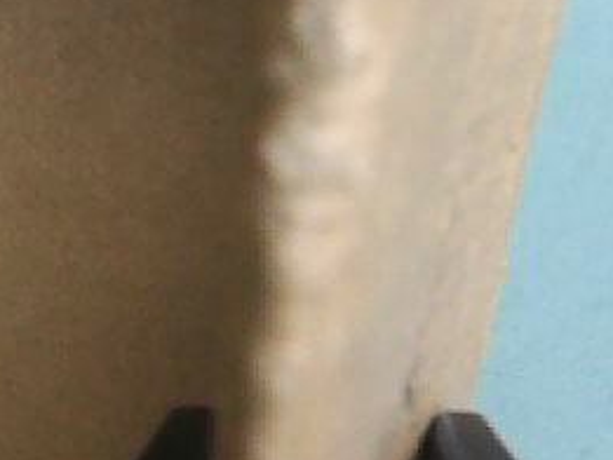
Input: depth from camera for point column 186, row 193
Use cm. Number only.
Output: 15.6
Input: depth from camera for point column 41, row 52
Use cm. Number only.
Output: 15.4
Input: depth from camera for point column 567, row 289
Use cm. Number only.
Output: 35.5
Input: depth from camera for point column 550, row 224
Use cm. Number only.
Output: 35.6
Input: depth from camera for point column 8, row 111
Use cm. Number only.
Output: 15.6
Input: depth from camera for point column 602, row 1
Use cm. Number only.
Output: 36.3
